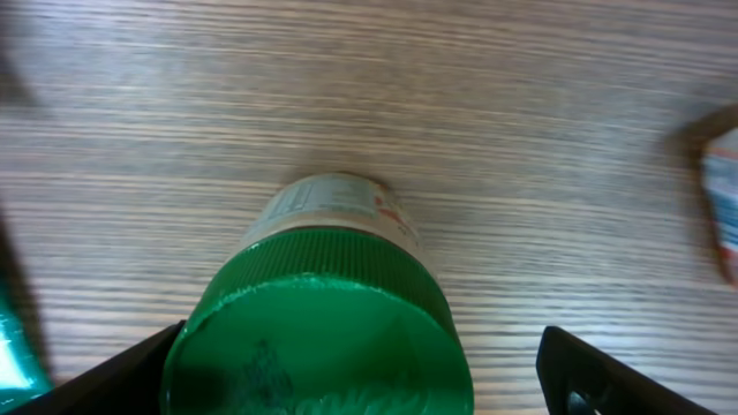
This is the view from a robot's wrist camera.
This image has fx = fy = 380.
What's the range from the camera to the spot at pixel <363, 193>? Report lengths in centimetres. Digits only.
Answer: 12.6
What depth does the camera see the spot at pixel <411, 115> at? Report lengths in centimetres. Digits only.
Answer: 14.0
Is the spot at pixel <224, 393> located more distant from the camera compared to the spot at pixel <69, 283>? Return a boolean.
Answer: False
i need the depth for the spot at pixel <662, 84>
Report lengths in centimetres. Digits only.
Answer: 13.8
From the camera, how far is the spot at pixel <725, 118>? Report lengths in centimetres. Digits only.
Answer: 14.3
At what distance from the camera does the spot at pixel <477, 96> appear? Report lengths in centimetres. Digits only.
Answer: 13.9
